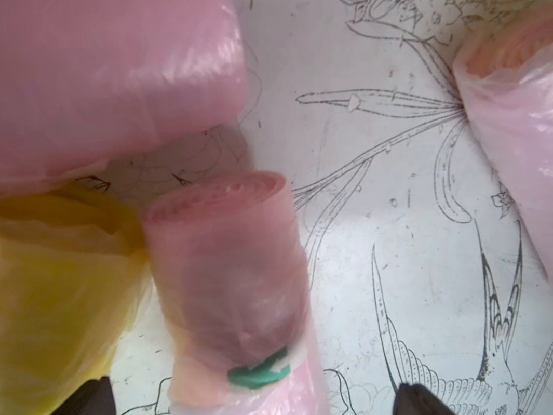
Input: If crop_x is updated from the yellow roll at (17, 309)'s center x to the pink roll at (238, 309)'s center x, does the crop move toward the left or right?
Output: right
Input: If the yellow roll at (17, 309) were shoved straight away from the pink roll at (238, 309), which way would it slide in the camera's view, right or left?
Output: left
